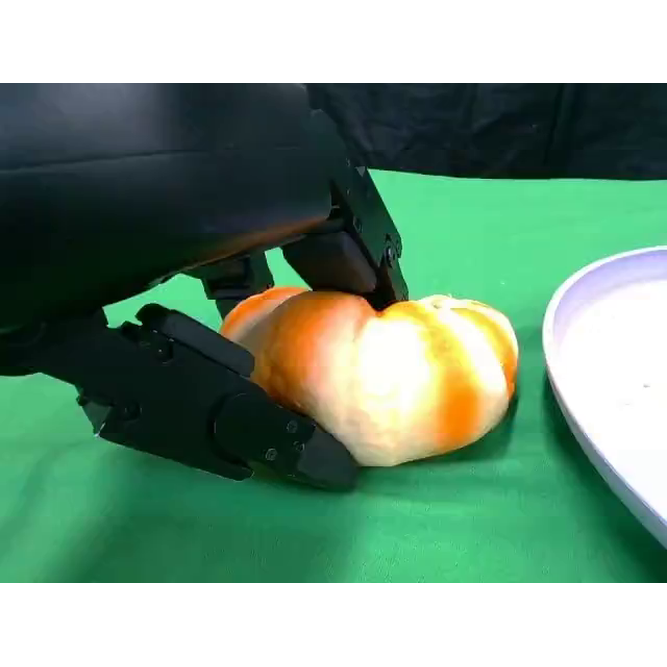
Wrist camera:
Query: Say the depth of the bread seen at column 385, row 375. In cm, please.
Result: 11.3
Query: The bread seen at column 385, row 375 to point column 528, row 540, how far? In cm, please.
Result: 5.8
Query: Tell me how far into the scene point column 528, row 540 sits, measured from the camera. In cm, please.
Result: 10.9
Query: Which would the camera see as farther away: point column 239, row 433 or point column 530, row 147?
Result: point column 530, row 147
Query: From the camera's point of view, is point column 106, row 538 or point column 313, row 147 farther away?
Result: point column 106, row 538
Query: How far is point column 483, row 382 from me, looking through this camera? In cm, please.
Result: 11.5
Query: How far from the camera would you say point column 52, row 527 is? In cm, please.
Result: 12.4
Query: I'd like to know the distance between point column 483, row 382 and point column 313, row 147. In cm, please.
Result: 7.6
